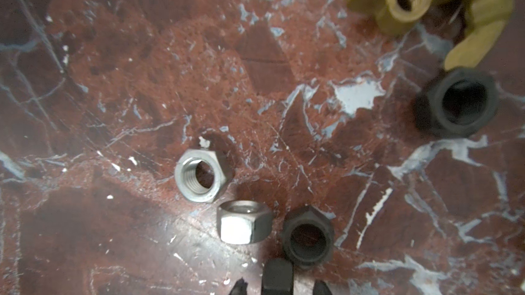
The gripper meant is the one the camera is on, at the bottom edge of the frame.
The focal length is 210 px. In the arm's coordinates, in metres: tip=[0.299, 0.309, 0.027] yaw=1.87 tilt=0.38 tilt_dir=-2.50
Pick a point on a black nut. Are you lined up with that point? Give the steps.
Black nut: pixel (276, 289)
Spot straight below the gripper: (275, 290)
Error right in the picture ≈ 0.001 m
Error up in the picture ≈ 0.005 m
Picture right, in the arm's axes = (cos(yaw), sin(yaw)) = (cos(1.87), sin(1.87)) = (-0.295, 0.956)
Picture up, in the arm's axes = (-sin(yaw), cos(yaw)) = (-0.956, -0.295)
Move = error right · picture right + error up · picture up = 0.001 · (-0.295, 0.956) + 0.005 · (-0.956, -0.295) = (-0.005, -0.001) m
Goal = tip + move = (0.299, 0.309) + (-0.005, -0.001) = (0.294, 0.308) m
Length of the move = √((-0.005)² + (-0.001)²) = 0.005 m
Lined up (within 0.02 m)? 0.005 < 0.02, so yes
